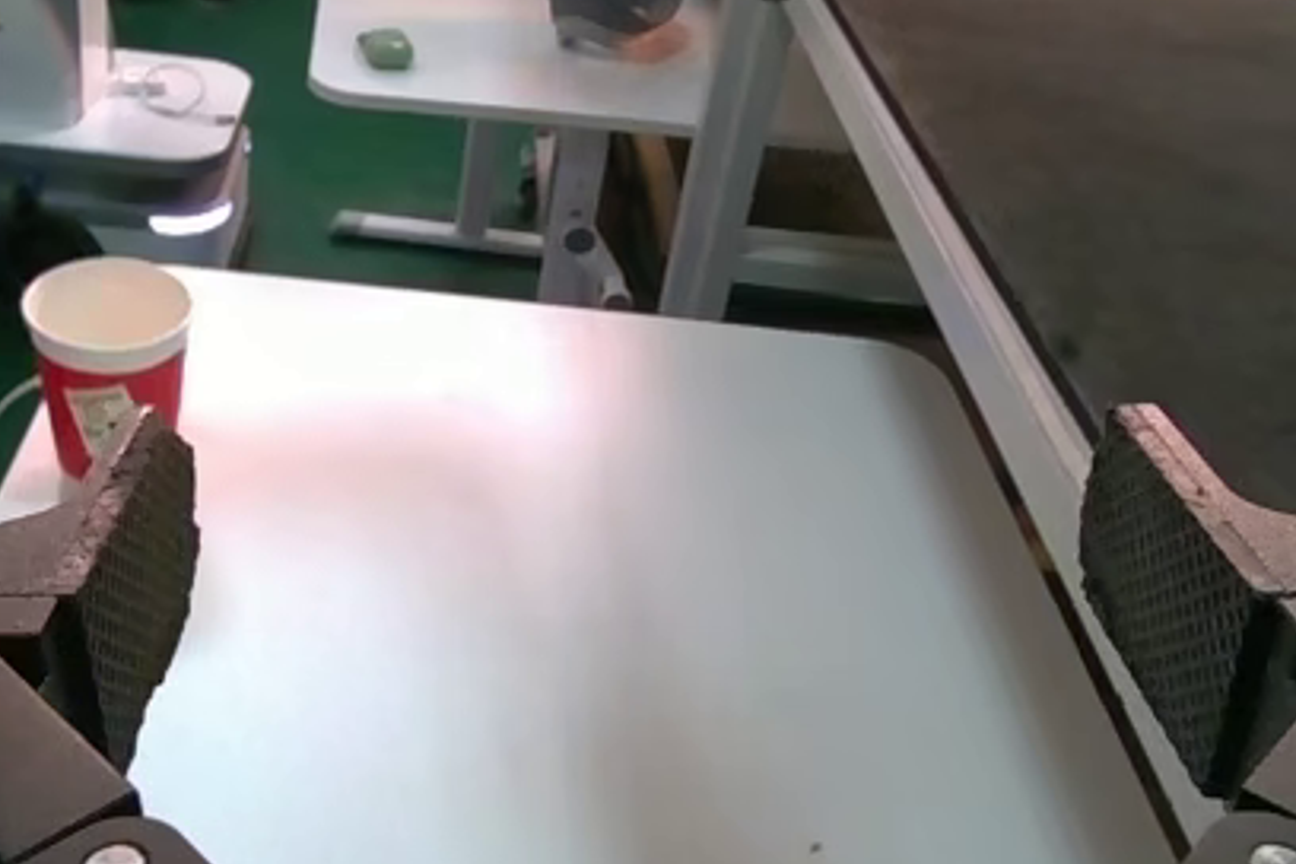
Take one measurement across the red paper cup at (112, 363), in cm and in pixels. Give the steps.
Real size ≈ 7.3 cm
Endpoints: (43, 381), (185, 345)
Size in pixels = sqrt((185 - 43)^2 + (381 - 345)^2) = 146 px
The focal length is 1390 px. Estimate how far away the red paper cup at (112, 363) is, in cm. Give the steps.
Depth = focal length * real size / size in pixels = 1390 * 7.3 / 146 = 69.5 cm
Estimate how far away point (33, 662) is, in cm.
10.8
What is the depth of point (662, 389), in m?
0.88
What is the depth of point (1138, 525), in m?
0.14
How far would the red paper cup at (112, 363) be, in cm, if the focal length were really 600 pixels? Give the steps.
Depth = focal length * real size / size in pixels = 600 * 7.3 / 146 = 30.0 cm
